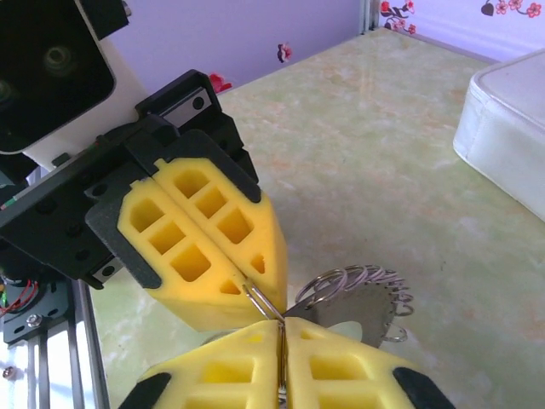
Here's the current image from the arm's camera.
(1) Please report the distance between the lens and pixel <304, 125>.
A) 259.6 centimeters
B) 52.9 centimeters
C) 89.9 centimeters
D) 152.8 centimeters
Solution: B) 52.9 centimeters
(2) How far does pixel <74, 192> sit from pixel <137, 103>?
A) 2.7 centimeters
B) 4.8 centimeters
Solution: B) 4.8 centimeters
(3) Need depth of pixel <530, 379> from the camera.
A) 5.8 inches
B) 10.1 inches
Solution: B) 10.1 inches
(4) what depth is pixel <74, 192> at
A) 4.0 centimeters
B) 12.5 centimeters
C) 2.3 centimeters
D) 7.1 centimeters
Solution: B) 12.5 centimeters
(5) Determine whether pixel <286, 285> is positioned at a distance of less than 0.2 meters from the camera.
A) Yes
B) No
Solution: A) Yes
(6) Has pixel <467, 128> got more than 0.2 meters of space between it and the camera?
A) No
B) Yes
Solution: B) Yes
